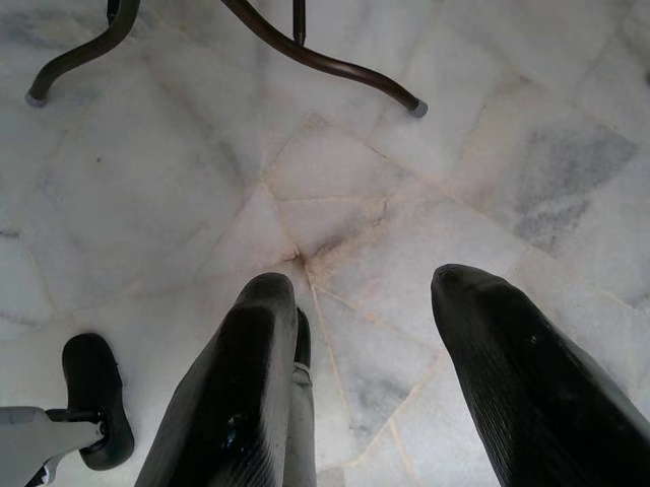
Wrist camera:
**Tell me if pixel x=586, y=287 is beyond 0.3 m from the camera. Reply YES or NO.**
YES

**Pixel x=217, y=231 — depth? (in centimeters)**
65.2 cm

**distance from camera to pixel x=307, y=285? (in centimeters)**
64.3 cm

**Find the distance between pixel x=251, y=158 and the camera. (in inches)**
26.4 in

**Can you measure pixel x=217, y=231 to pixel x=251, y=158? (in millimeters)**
131 mm

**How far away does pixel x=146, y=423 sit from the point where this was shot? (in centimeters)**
60.9 cm

